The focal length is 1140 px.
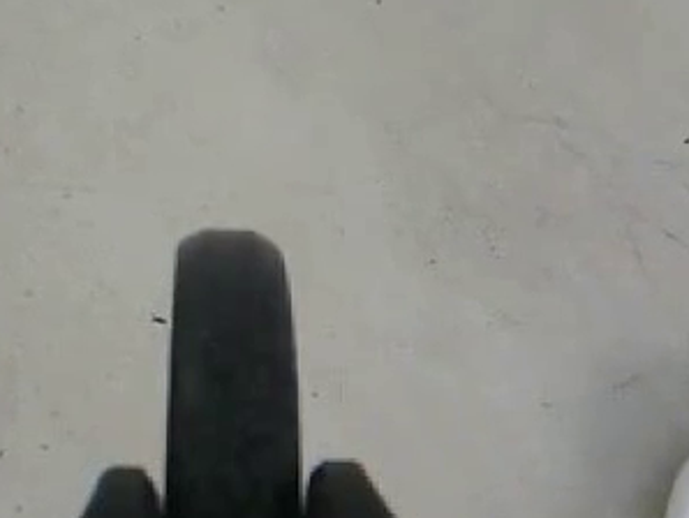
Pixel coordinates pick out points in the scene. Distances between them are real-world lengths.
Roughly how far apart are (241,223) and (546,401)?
105 mm

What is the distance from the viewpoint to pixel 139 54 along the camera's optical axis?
13.53 inches

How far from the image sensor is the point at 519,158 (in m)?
0.372

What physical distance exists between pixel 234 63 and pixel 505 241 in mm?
101

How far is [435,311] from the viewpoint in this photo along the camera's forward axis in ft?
1.137

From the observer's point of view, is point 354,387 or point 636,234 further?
point 636,234

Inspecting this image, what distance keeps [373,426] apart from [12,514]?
10.3cm

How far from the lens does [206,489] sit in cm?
9.9

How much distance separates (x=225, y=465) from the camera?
0.329 feet

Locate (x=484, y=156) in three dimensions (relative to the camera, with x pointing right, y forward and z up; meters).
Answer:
(0.044, 0.369, 0.033)

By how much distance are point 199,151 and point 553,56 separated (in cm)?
12.8

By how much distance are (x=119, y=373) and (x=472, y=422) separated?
104 mm

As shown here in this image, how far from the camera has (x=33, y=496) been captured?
0.969ft

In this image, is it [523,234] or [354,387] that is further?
[523,234]

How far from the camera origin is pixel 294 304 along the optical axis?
1.096ft

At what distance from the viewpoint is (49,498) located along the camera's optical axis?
0.972ft

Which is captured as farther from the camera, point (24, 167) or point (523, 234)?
point (523, 234)

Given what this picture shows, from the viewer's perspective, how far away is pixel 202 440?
0.333 feet

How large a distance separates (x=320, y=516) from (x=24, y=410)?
215 mm

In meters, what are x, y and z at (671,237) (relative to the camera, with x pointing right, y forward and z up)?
(0.104, 0.380, 0.007)

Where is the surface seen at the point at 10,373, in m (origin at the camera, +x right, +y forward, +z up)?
(-0.091, 0.303, -0.031)
